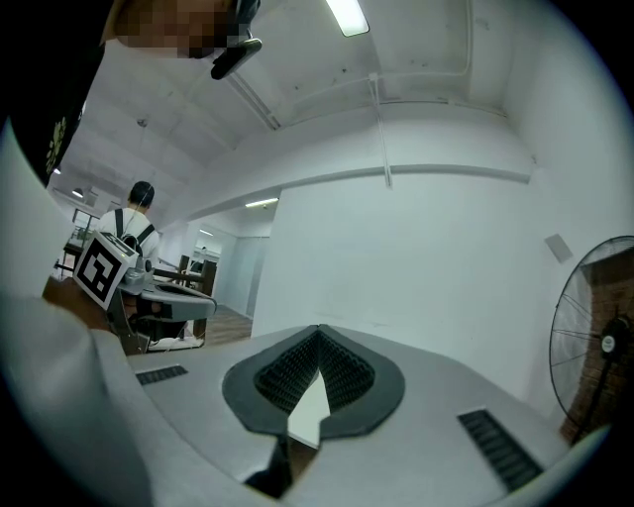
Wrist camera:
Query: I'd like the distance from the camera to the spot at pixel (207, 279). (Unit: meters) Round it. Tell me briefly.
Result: It's about 1.9 metres away.
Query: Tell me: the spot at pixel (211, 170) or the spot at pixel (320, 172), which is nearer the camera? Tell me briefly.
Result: The spot at pixel (320, 172) is nearer the lens.
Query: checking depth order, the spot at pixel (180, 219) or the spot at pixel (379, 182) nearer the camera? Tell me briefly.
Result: The spot at pixel (379, 182), it seems.
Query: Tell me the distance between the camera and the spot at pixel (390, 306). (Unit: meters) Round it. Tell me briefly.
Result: 0.8 metres or so.
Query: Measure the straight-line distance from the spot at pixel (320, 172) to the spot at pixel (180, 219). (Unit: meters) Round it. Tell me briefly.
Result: About 4.3 metres.
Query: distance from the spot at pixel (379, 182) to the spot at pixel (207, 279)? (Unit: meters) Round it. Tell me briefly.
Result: About 2.4 metres, straight-line.
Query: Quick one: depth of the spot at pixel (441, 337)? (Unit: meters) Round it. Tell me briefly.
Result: 0.6 metres.
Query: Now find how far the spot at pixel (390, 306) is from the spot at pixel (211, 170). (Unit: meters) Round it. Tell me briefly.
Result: Looks like 4.3 metres.
